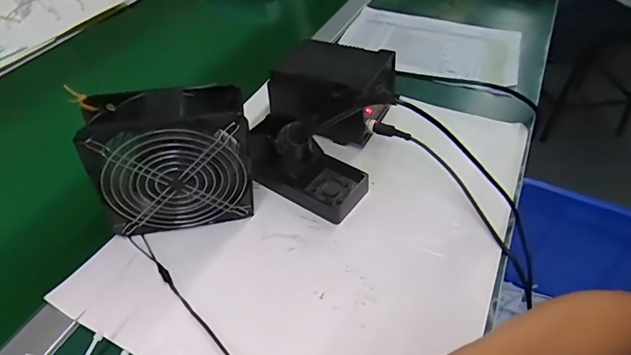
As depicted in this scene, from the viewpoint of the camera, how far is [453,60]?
2.585ft

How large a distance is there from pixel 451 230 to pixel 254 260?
22.0 cm

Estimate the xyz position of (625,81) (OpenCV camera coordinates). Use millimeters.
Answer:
(841, -262, 1203)

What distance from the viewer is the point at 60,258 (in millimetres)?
1000

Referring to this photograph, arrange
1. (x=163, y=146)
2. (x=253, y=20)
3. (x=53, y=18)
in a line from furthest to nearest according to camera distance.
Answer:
(x=253, y=20), (x=53, y=18), (x=163, y=146)

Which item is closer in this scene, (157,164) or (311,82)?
(157,164)

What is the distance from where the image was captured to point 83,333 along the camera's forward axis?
401 millimetres

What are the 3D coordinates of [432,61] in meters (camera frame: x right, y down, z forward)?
(0.209, -0.207, 0.785)

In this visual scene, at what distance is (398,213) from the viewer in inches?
20.08

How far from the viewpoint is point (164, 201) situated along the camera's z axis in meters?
0.448

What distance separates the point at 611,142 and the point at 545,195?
782mm

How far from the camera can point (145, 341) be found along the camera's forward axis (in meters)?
0.397

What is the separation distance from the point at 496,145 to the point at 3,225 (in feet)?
3.266

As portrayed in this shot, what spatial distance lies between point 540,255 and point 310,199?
19.97 inches

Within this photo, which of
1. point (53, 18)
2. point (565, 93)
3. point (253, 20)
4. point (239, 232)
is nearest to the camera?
point (239, 232)

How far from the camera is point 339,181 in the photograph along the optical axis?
533 mm

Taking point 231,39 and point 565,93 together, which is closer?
point 231,39

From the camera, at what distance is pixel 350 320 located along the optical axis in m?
0.421

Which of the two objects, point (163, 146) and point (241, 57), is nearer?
point (163, 146)

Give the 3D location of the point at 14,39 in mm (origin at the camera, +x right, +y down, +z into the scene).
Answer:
(-532, -244, 767)

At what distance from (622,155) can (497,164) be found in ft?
3.086

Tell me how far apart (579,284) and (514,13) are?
518 mm

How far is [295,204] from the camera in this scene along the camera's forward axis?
51.6 cm
